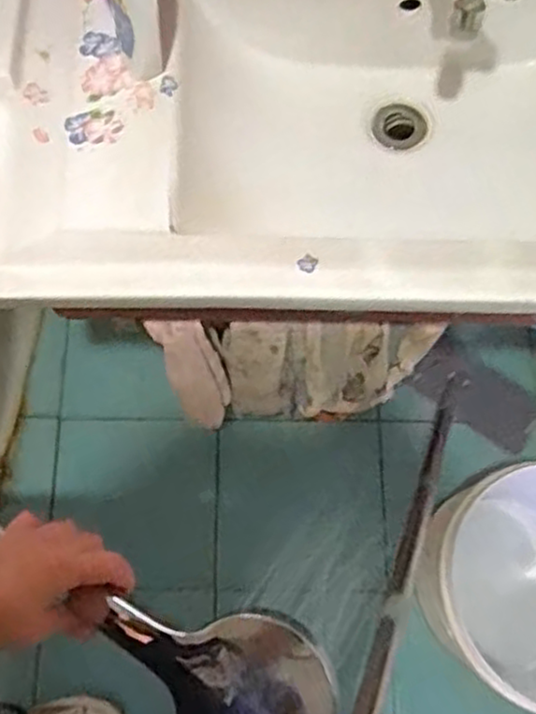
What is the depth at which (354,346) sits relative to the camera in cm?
82.1

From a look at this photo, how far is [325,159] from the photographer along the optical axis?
0.801 metres

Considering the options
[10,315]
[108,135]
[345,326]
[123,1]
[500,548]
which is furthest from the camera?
[500,548]

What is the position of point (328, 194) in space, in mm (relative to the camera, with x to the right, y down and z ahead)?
(66, -179, 796)

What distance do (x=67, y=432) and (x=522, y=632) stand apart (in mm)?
844

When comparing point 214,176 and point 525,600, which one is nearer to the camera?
point 214,176

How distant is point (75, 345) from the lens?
1336mm

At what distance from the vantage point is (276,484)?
1274mm

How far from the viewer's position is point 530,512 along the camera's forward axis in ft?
4.040

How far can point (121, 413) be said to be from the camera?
52.69 inches

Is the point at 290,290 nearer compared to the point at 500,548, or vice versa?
the point at 290,290

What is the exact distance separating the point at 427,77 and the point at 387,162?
10.3 cm

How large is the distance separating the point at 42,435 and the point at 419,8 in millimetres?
964

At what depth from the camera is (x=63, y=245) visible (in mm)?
614

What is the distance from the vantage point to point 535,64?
0.777 m

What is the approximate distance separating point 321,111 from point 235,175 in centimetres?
11.9

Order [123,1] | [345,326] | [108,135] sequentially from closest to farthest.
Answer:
[123,1]
[108,135]
[345,326]

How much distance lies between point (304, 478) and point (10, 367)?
20.66 inches

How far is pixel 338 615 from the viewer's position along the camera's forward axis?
3.755 feet

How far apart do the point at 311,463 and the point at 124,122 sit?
0.762m

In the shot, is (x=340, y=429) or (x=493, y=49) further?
(x=340, y=429)

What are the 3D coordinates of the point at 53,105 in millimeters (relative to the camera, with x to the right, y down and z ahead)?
(-195, -229, 644)

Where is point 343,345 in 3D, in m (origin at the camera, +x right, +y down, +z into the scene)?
(0.084, -0.014, 0.821)
